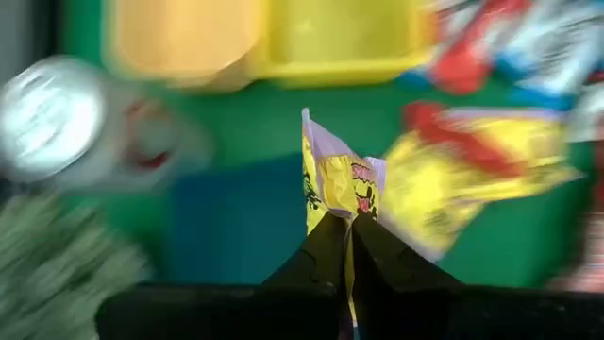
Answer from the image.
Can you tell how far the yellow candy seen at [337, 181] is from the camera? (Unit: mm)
103 millimeters.
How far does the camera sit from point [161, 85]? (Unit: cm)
27.1 centimeters.
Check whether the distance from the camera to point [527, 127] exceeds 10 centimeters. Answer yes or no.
Yes.
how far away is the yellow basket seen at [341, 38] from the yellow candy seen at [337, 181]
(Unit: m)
0.193 meters.
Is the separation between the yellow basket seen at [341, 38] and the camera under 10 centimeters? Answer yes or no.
No.
